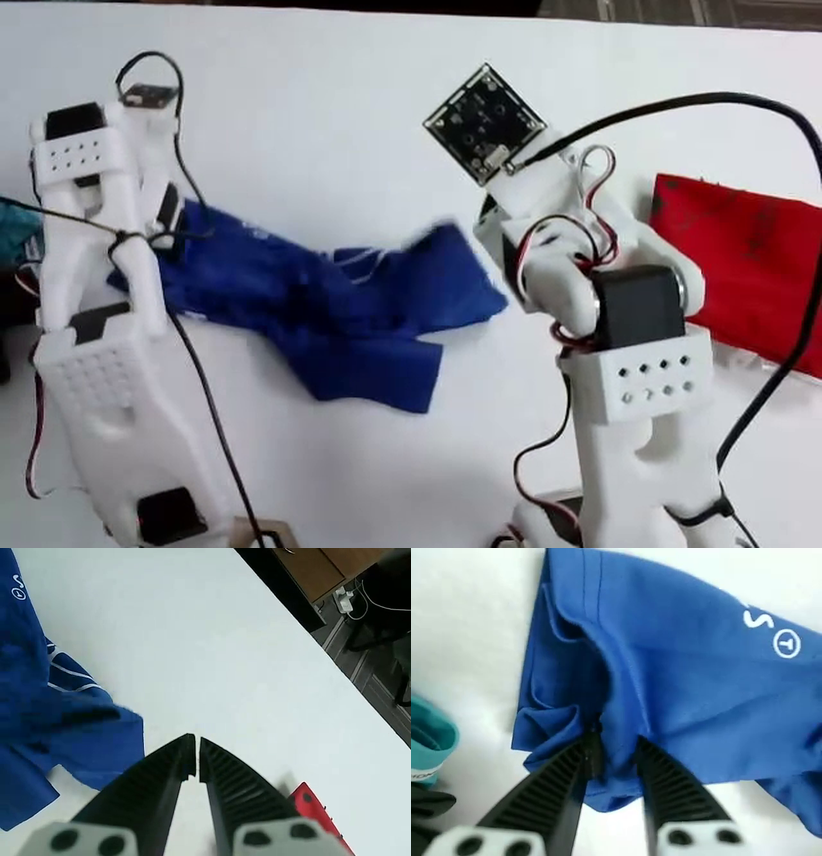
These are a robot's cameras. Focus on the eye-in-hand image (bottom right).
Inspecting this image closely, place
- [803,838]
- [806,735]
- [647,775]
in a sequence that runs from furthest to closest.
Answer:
[803,838]
[806,735]
[647,775]

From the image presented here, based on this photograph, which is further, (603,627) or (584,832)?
(584,832)

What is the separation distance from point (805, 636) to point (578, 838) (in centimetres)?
17.3

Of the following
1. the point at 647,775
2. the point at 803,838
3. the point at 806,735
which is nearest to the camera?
the point at 647,775

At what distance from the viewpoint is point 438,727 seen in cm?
13.9

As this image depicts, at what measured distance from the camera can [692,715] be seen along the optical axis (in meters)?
0.132

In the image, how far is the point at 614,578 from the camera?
10.7 cm

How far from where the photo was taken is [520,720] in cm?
13.5

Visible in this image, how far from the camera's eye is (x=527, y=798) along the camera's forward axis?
0.294 feet

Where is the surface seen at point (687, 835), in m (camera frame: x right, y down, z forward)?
(0.019, 0.034, 0.073)

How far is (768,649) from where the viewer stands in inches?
4.67

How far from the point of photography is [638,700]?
0.129 metres

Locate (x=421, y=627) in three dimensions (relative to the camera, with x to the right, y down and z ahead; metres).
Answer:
(-0.076, -0.029, 0.119)

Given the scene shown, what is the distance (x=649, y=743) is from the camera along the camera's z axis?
0.399ft

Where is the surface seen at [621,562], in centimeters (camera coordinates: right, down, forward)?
(0.4, -4.8, 10.4)

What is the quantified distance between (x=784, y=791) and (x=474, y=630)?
0.568 feet

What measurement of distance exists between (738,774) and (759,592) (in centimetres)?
8.3

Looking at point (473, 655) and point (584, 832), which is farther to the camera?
point (584, 832)

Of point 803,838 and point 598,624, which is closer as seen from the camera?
point 598,624

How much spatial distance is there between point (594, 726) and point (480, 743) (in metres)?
0.064

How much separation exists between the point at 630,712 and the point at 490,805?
4.36 inches

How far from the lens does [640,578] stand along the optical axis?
0.349ft

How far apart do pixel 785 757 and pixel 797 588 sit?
0.078 m
